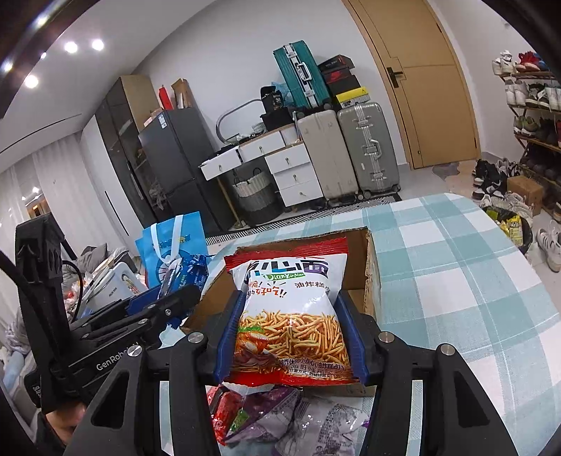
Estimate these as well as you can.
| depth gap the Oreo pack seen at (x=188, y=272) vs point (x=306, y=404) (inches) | 2.3 |
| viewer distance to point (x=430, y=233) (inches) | 12.2 |
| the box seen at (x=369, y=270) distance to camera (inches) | 6.4 |
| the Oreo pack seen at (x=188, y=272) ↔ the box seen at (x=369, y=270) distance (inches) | 6.4 |
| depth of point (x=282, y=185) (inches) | 73.6 |
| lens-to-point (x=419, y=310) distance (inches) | 8.0 |
